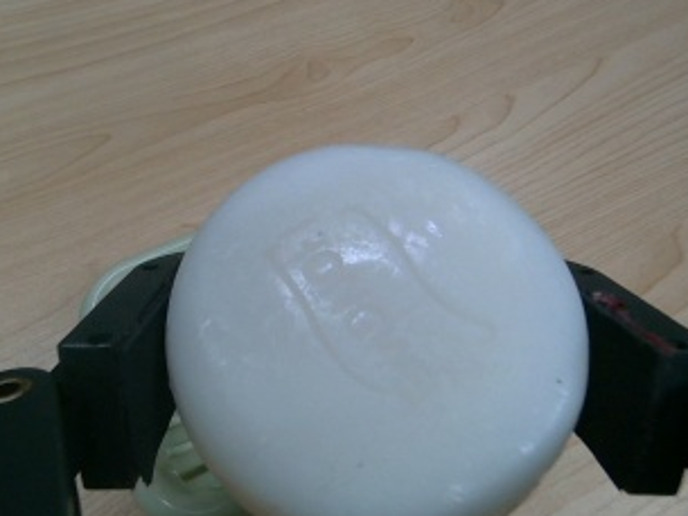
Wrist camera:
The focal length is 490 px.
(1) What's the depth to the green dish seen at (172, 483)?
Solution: Around 13.6 cm.
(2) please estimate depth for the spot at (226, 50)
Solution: Approximately 24.3 cm.
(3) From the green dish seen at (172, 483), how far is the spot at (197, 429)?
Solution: Straight line: 8.5 cm.
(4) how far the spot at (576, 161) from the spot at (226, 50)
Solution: ~17.7 cm
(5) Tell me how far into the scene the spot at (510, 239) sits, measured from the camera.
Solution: It's roughly 7.4 cm from the lens.
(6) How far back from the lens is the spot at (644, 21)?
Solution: It's 29.1 cm away.
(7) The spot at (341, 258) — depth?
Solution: About 7.1 cm.
